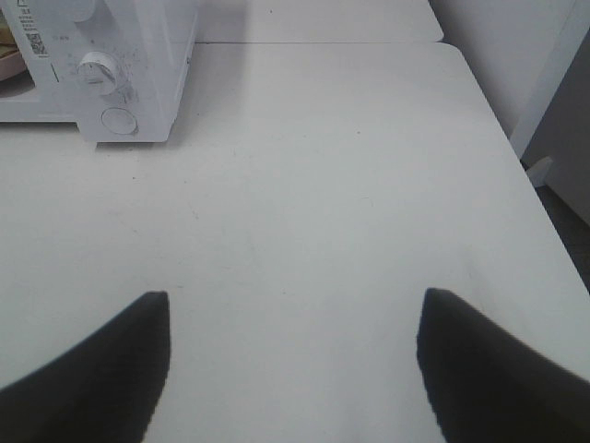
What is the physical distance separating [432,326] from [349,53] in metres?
0.631

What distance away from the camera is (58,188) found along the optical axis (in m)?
0.492

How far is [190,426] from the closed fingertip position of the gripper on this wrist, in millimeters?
260

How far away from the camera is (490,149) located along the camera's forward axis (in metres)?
0.544

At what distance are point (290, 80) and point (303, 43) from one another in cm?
10.1

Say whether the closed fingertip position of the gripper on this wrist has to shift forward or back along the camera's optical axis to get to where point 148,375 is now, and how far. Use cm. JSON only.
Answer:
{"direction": "back", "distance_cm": 1.8}

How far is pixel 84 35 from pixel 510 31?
0.501 m

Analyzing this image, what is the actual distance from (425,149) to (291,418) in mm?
338

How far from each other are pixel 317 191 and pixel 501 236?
0.188 metres

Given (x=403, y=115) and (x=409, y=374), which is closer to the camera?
(x=409, y=374)

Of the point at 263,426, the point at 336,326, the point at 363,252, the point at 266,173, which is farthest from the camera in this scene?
the point at 266,173

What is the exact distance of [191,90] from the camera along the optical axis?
61.4cm

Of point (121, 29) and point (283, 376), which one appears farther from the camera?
point (121, 29)

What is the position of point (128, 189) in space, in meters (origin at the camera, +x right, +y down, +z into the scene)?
(-0.177, -0.015, 0.492)

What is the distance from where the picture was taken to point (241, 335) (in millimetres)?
380

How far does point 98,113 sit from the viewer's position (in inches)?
19.14

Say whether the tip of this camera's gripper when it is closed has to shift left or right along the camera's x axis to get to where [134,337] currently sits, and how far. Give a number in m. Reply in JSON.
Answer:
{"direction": "left", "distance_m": 0.033}

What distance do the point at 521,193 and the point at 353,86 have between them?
257 mm

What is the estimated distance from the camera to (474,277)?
421 millimetres

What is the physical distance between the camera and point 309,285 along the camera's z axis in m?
0.412

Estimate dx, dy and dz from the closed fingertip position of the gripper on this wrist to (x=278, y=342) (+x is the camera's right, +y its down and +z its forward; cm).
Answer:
(-1.3, 8.2, 25.5)

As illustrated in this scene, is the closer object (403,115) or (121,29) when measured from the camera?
(121,29)

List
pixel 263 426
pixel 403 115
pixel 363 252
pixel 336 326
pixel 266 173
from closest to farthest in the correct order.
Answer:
pixel 263 426 < pixel 336 326 < pixel 363 252 < pixel 266 173 < pixel 403 115

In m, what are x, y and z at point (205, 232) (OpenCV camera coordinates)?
(-0.088, 0.028, 0.453)

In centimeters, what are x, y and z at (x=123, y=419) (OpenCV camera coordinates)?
(-3.3, 4.2, 9.0)

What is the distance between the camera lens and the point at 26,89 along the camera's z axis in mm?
529

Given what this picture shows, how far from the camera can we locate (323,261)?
429 mm
